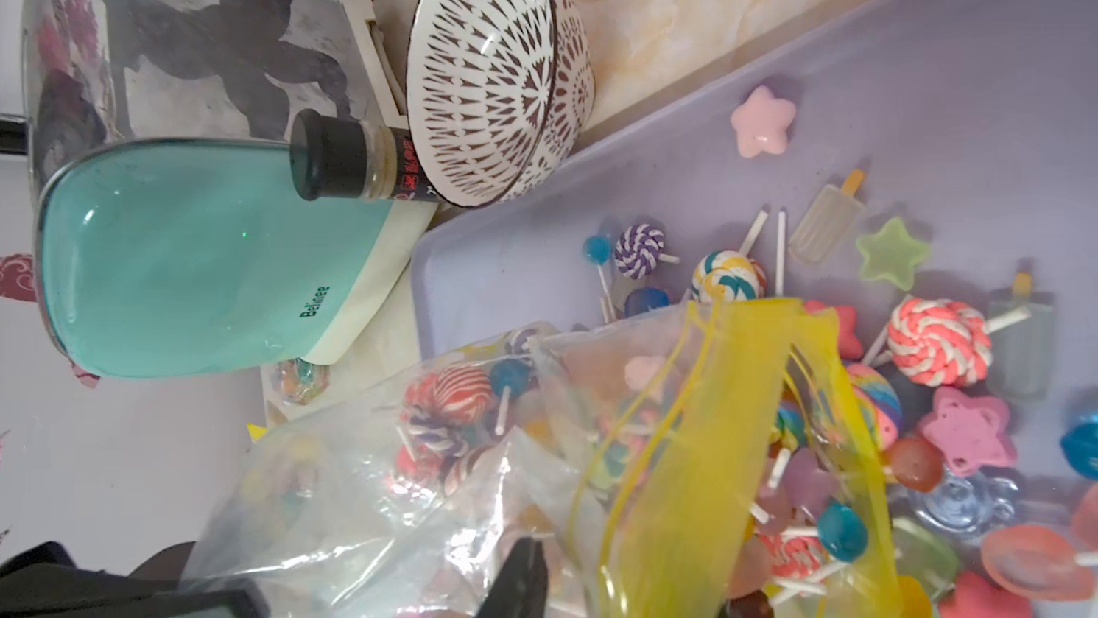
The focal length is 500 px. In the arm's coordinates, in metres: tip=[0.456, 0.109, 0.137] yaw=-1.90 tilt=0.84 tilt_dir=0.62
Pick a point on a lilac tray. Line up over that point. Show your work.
Lilac tray: pixel (1036, 94)
Where the gripper would land: (805, 439)
Error right in the image ≈ 0.058 m
Error up in the image ≈ 0.103 m
Image right, in the arm's axes = (cos(yaw), sin(yaw)) = (cos(-1.90), sin(-1.90)) = (-0.323, -0.946)
Image up, in the arm's axes = (-sin(yaw), cos(yaw)) = (0.946, -0.323)
Move = error right · image right + error up · image up = 0.058 · (-0.323, -0.946) + 0.103 · (0.946, -0.323) = (0.079, -0.088) m
New position = tip + move = (0.456, 0.109) + (0.079, -0.088) = (0.535, 0.021) m
Length of the move = √(0.079² + (-0.088)²) = 0.118 m
Lined up before the move (within 0.02 m)? 0.118 ≥ 0.02, so no
